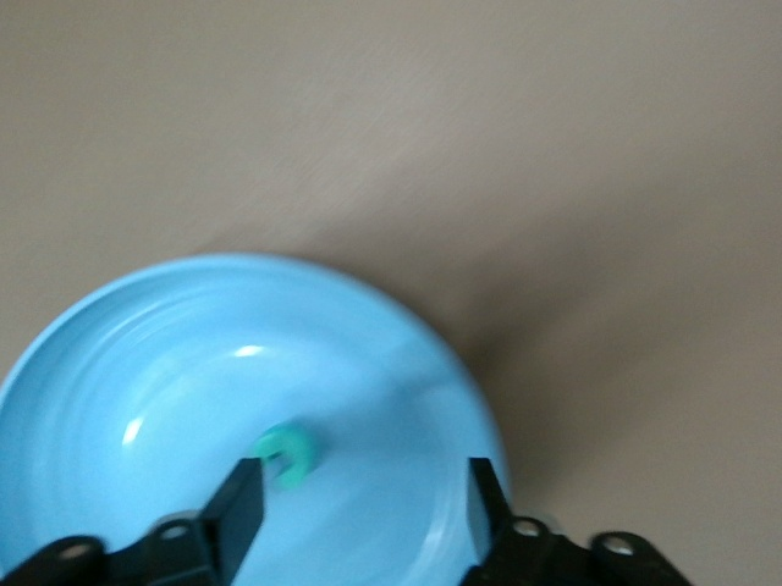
Query: Tell me how the hand must move, in its own frame, to be at the blue plate @ (110, 366).
Result: left: 10.1 cm, up: 3.3 cm, forward: 2.3 cm
